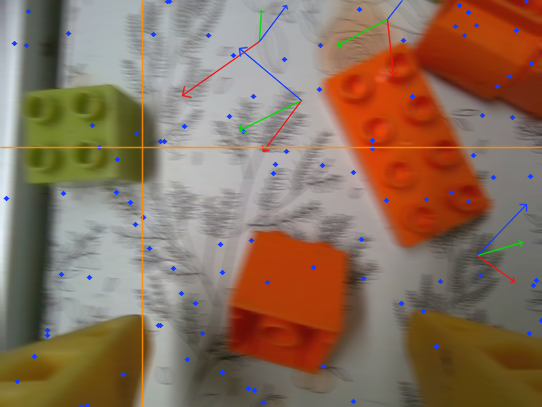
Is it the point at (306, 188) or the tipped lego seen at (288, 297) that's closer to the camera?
the tipped lego seen at (288, 297)
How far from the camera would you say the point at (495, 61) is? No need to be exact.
101mm
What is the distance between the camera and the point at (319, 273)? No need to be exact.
101mm
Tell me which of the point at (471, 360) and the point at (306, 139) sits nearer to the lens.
the point at (471, 360)
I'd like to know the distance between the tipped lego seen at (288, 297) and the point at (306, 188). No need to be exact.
42mm
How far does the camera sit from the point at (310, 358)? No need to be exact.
107mm
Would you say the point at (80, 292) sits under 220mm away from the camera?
yes
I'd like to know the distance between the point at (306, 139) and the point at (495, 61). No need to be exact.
64mm
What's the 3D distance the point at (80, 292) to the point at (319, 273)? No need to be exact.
93mm
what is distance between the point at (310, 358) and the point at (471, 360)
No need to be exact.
54mm
